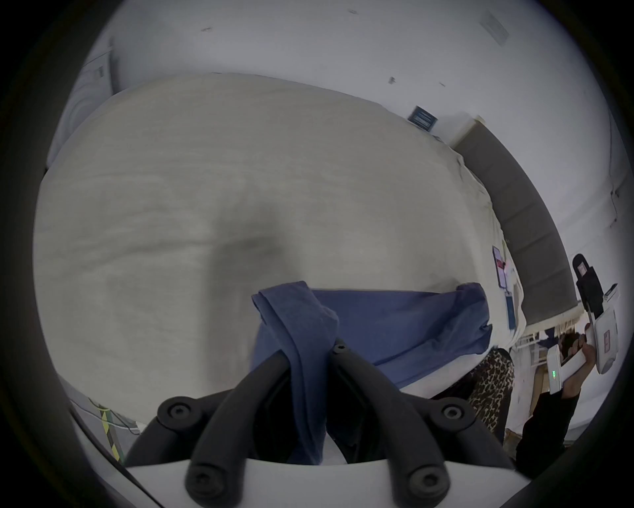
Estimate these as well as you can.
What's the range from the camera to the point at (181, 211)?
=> approx. 0.238 m
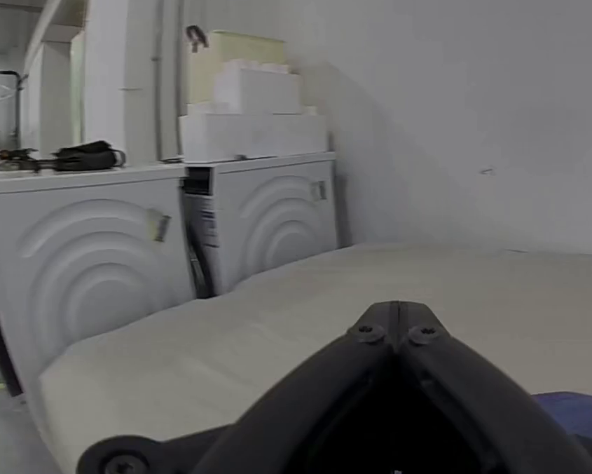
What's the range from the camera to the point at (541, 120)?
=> approx. 1.023 m
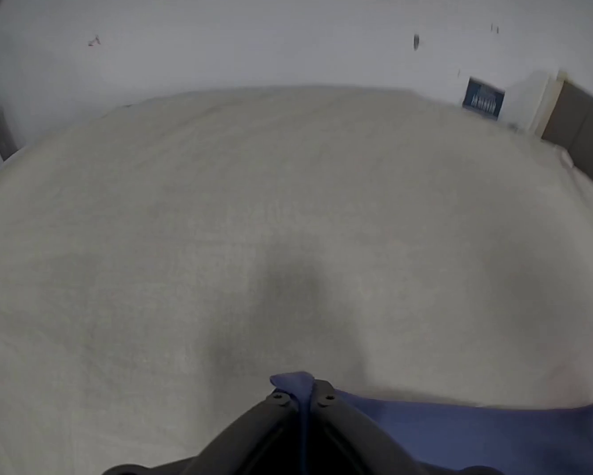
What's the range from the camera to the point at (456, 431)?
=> approx. 0.101 m
